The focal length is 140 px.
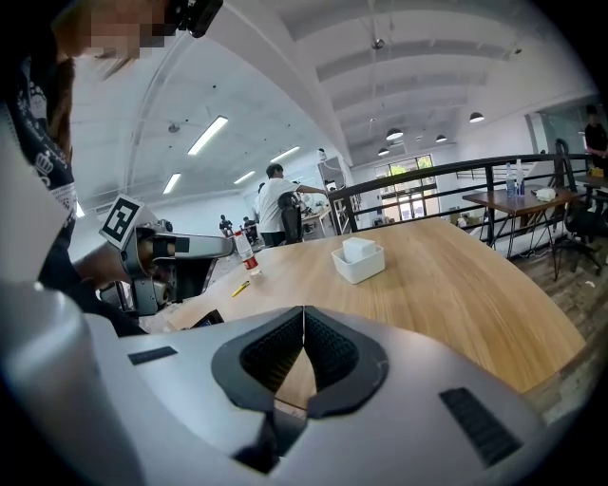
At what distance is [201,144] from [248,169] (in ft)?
11.798

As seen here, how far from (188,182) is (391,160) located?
784.5cm

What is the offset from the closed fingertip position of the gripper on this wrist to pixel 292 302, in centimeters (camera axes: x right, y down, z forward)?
(-2.8, 12.7, 28.4)

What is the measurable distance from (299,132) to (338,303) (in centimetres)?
514.2

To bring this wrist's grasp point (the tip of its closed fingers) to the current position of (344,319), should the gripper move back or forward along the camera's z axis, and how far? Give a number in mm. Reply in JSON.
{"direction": "back", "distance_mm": 23}

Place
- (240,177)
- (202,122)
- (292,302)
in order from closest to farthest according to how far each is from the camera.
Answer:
1. (292,302)
2. (202,122)
3. (240,177)

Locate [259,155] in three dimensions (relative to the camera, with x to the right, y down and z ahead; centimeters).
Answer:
(-164.6, -312.2, 474.6)

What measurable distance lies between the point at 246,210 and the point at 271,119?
370.7 centimetres

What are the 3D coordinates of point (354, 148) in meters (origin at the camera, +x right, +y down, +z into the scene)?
(2.078, -3.751, 5.164)

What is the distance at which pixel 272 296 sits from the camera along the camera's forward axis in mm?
448

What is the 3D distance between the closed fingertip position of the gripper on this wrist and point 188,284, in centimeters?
18.4

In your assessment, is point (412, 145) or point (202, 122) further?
point (412, 145)

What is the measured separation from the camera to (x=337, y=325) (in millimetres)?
78

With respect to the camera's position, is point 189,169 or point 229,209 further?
point 229,209

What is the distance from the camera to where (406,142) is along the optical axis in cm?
430.5

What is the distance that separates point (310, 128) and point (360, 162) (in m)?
2.583

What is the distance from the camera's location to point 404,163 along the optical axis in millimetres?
4590

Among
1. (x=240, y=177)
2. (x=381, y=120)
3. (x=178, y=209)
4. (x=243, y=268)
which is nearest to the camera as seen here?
(x=243, y=268)

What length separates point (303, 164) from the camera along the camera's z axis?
5.197 meters

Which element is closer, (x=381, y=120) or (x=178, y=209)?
(x=381, y=120)

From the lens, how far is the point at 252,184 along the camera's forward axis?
5888 mm

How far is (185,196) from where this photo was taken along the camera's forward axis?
4.226m

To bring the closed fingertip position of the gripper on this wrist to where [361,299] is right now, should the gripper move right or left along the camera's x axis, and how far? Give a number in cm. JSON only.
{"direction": "right", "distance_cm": 14.3}

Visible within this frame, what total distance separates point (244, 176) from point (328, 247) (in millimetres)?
6254

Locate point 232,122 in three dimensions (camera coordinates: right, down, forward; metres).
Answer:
(-1.806, -2.927, 2.788)

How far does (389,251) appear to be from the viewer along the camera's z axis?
0.478 metres

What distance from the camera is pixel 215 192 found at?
5.233 meters
